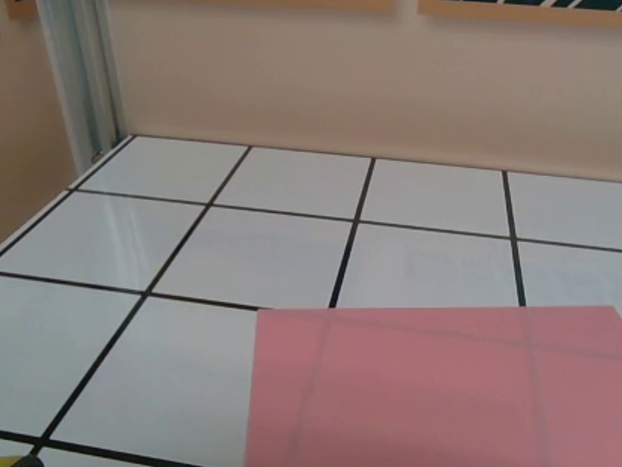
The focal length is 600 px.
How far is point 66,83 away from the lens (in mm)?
468

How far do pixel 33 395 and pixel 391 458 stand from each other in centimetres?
15.6

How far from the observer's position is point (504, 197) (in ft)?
1.365

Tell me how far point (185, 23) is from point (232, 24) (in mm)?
38

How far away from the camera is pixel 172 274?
337 millimetres

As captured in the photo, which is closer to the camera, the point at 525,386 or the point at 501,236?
the point at 525,386

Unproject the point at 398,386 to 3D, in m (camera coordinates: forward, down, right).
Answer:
(0.262, 0.069, 0.040)

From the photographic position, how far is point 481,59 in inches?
17.56

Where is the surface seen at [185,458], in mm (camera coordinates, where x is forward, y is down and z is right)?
(229, 88, -49)

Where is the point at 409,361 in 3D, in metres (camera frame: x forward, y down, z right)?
(0.276, 0.060, 0.047)

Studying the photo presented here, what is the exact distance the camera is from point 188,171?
446 mm

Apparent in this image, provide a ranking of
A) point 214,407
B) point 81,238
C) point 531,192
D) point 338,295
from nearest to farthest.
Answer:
1. point 214,407
2. point 338,295
3. point 81,238
4. point 531,192

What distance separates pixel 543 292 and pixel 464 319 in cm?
5.3

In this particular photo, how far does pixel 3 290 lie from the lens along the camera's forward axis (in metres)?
0.322

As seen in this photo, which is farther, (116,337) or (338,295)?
(338,295)

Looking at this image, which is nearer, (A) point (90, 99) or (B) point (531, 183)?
(B) point (531, 183)

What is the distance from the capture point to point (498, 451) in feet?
0.761

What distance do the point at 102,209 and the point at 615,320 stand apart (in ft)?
1.042

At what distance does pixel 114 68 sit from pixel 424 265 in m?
0.319

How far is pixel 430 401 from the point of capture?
25.5cm

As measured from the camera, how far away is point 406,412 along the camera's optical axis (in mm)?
249

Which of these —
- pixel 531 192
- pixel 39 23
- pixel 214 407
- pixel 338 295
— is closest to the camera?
pixel 214 407

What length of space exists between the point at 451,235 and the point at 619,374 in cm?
13.5
